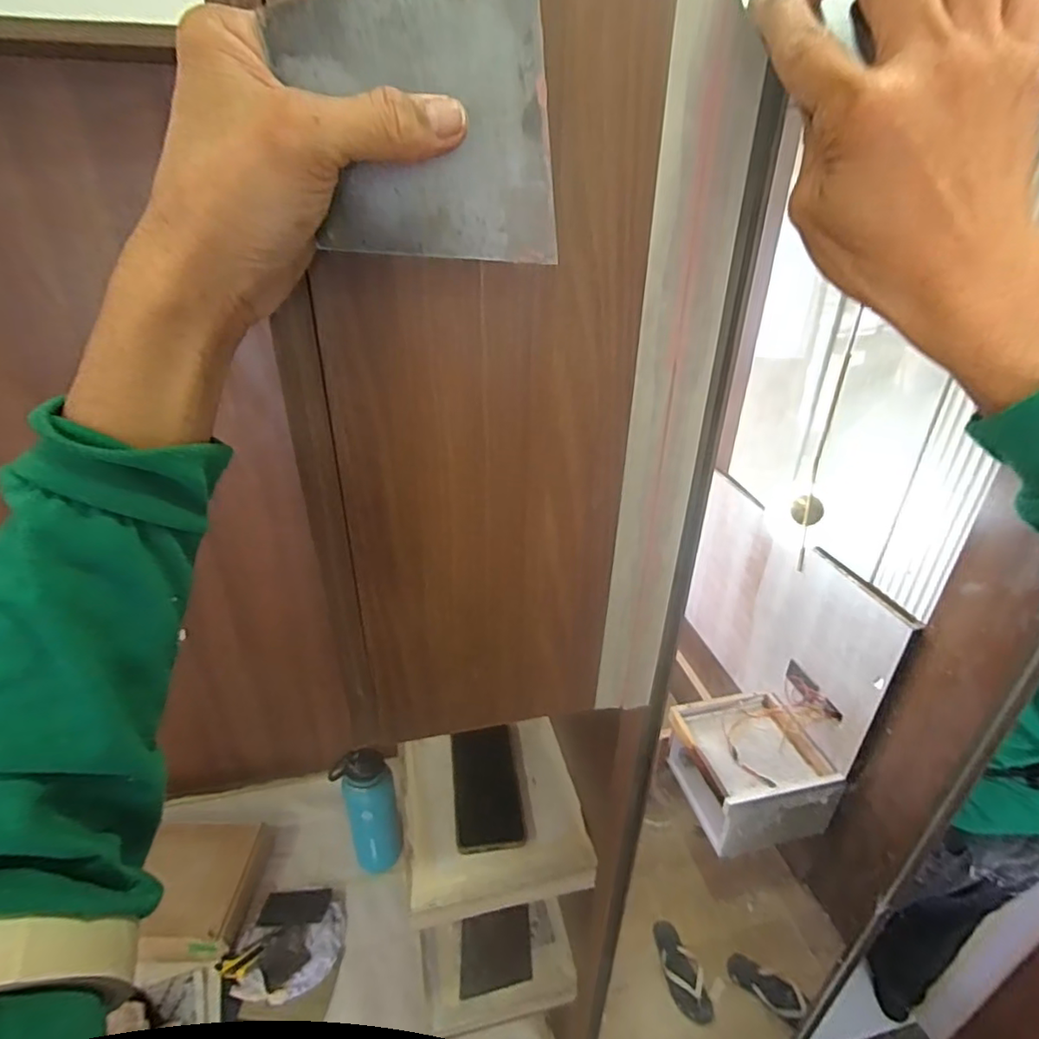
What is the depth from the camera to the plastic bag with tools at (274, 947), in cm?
98.3
